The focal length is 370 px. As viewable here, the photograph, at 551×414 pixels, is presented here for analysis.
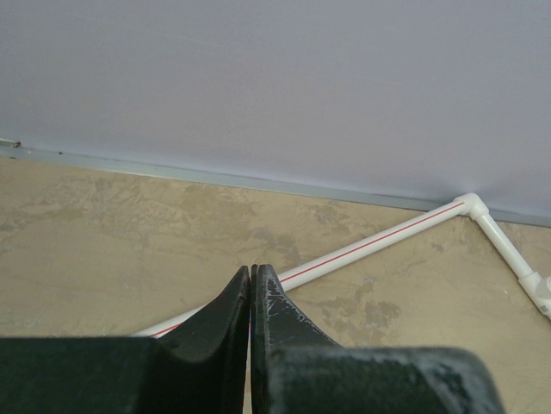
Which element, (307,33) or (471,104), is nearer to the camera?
(307,33)

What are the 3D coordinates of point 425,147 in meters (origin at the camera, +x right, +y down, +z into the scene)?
(0.228, -0.091, 0.559)

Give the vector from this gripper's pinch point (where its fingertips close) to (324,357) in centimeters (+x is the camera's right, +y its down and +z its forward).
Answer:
(1.1, -1.3, -11.6)

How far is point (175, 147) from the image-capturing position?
1.792 ft

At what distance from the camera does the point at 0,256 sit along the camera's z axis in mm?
443

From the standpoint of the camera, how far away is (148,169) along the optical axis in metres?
0.56

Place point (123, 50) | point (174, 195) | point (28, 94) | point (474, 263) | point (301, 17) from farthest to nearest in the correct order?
point (474, 263) > point (174, 195) > point (28, 94) > point (123, 50) > point (301, 17)

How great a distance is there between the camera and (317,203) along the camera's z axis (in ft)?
2.01

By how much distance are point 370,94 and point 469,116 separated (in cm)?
15.3

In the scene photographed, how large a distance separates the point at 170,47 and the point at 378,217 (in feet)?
1.36

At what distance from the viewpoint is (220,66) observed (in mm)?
426

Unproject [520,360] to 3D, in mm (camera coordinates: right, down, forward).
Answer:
(376, 236, 558)

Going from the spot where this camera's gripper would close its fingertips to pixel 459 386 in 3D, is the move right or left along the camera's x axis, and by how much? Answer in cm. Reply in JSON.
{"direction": "right", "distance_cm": 2.2}

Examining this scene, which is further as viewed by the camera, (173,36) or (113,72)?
(113,72)

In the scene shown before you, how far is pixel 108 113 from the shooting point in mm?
484

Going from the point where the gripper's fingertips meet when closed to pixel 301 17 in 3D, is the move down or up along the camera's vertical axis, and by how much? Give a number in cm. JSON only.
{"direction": "up", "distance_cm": 21.9}

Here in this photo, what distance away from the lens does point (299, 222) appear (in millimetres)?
583

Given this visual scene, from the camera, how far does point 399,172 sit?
614mm

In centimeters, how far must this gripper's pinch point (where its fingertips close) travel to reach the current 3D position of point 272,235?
41.0

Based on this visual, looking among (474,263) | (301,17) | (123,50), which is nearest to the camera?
(301,17)

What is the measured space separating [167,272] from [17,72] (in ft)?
0.97

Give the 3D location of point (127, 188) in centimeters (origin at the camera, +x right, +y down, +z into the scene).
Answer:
(-21.3, -2.7, 53.4)

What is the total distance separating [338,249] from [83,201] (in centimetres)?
36.7

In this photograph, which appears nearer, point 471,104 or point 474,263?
point 471,104

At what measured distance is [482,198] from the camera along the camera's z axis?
2.291ft

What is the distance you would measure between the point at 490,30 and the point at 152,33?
14.15 inches

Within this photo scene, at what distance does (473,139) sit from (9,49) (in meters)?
0.61
